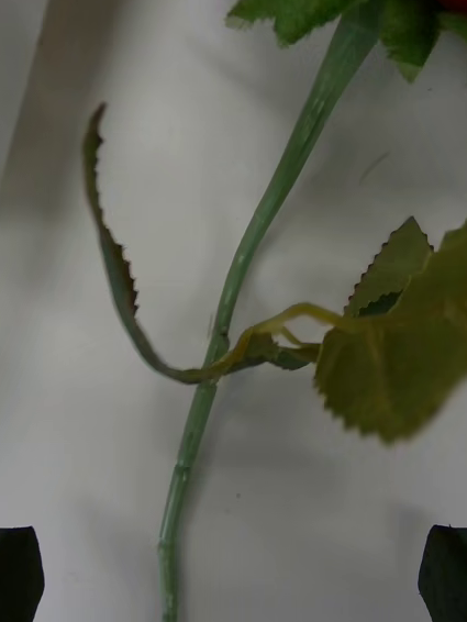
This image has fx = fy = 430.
Work out whether pixel (58, 463) or pixel (181, 15) is the more distant one. Use a full sentence. -> For pixel (58, 463) versus pixel (181, 15), the deeper object is pixel (58, 463).
Pixel (115, 184) and pixel (92, 124): distance? In centimeters, please. Use a full sentence. -> The distance of pixel (115, 184) from pixel (92, 124) is about 1.5 cm.
How far off is pixel (92, 124) from whoever took this picture? In centimeters, please. Use a full sentence. -> The estimated depth of pixel (92, 124) from the camera is 11.2 cm.
